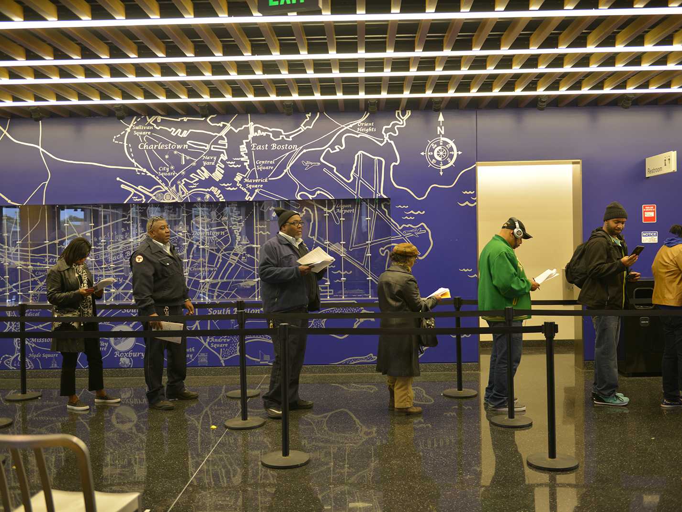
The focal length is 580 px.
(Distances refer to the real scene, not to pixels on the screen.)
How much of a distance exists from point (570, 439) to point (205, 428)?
3.14 meters

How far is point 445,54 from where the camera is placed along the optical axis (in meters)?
5.60

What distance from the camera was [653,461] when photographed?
420 cm

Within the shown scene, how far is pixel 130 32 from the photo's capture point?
5991 mm

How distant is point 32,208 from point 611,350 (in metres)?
7.38

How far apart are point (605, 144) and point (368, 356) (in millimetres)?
4286

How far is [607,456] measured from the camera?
433 cm

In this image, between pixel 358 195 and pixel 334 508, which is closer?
pixel 334 508

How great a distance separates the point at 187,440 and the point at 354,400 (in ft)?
6.36

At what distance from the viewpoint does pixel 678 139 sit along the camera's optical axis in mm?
7696

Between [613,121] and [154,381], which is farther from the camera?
[613,121]

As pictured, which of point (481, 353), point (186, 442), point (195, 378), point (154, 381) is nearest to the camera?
point (186, 442)

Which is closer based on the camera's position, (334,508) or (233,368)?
(334,508)

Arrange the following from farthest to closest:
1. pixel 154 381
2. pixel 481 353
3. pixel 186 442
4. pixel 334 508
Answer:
pixel 481 353
pixel 154 381
pixel 186 442
pixel 334 508

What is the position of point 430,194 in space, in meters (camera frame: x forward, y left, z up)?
(7.74, -1.20, 0.82)

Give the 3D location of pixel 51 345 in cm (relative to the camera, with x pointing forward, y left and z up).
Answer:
(624, 308, -96)

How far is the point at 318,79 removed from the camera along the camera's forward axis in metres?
6.65

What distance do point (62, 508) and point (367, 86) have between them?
5.90 metres

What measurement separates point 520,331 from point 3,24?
4.77 metres

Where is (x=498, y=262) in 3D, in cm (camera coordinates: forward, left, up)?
(532, -145, -6)

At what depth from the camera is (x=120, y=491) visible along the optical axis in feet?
12.6

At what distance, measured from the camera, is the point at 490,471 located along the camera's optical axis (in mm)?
4071

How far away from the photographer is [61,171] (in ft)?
25.9
